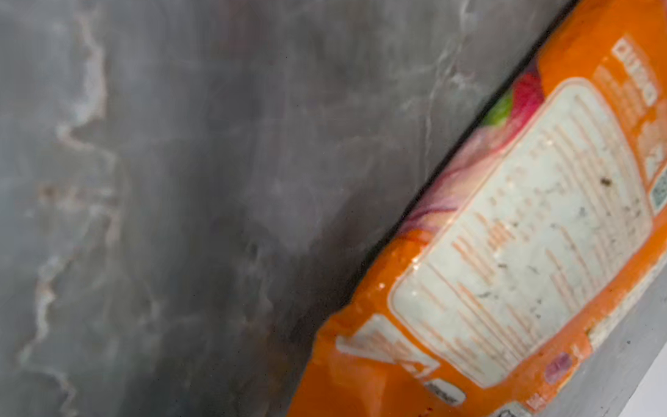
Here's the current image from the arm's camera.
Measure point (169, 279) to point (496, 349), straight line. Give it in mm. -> The distance of point (169, 279) from point (496, 349) is about 76 millimetres.
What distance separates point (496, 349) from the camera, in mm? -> Point (496, 349) is at a depth of 98 millimetres.
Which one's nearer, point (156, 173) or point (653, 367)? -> Point (156, 173) and point (653, 367) differ in depth, and the closer of them is point (156, 173).
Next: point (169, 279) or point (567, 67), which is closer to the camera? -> From the camera's viewpoint, the closer of point (169, 279) and point (567, 67) is point (169, 279).
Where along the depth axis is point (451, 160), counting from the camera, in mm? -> Point (451, 160) is at a depth of 94 millimetres.
